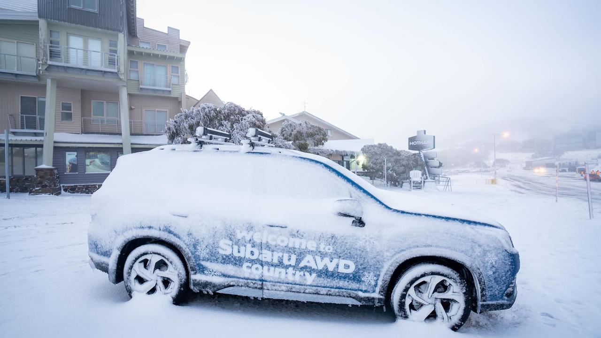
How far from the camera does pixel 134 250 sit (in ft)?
9.98

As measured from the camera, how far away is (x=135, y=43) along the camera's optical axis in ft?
68.8

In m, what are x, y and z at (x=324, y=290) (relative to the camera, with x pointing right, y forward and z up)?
(0.24, 2.76, -1.19)

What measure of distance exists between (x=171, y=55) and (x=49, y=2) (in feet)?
21.7

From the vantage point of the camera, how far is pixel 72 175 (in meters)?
17.5

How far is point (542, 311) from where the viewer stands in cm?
320

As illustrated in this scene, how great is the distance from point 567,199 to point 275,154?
1724 centimetres

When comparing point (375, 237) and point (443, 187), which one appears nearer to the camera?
point (375, 237)

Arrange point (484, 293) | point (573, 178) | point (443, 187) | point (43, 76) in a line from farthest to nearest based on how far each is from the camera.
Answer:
point (573, 178)
point (443, 187)
point (43, 76)
point (484, 293)

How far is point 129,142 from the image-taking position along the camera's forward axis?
17.7 meters

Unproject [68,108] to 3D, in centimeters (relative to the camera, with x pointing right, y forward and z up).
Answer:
(-1490, 1817, 387)

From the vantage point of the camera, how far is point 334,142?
97.3ft

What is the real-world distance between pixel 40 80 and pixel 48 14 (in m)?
3.79

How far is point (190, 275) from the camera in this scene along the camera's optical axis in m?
2.95

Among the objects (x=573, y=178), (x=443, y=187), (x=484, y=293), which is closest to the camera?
(x=484, y=293)

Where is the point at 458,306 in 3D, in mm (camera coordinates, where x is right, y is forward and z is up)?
(1517, 2711, -1319)

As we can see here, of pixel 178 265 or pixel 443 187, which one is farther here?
pixel 443 187

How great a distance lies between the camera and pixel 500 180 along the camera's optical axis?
32.7 meters

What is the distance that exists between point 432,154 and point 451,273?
77.6ft

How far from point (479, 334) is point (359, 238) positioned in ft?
4.88

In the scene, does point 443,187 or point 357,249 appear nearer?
point 357,249

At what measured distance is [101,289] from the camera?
3.44 m

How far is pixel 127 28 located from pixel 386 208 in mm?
22720
